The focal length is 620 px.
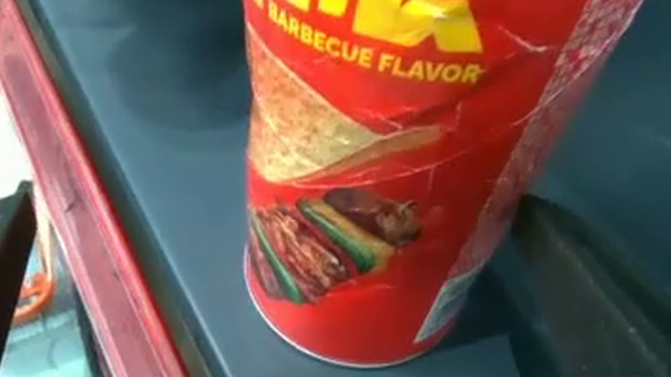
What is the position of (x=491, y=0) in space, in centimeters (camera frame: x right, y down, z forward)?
(1.8, -2.2, 8.0)

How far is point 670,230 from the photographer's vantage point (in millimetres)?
227

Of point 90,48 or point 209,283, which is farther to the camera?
point 90,48

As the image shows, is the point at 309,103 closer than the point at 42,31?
Yes

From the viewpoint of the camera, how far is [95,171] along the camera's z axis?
21.7 cm

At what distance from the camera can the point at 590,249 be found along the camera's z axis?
10.8 centimetres

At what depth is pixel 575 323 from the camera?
106 mm

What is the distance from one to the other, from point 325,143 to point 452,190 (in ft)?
0.077

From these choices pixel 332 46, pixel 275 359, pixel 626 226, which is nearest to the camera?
pixel 332 46

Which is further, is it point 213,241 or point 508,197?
point 213,241

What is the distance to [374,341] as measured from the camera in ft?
0.524

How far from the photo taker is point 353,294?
0.459ft

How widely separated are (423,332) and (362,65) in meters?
0.091

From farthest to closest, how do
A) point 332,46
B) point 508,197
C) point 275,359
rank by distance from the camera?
1. point 275,359
2. point 508,197
3. point 332,46

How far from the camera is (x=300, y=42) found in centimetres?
9.4

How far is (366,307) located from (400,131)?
0.059 m

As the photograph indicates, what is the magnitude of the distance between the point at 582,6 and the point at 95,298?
0.164 m

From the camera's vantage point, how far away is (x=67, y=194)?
0.706ft

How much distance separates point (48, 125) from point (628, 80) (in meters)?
0.226

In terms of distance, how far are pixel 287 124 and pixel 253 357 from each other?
9.4 centimetres

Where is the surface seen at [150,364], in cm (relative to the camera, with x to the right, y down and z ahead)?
(-5.5, 5.3, 17.6)

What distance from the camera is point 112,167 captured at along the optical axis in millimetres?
219

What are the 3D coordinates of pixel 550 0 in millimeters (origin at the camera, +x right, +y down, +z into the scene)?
(25, -22, 81)
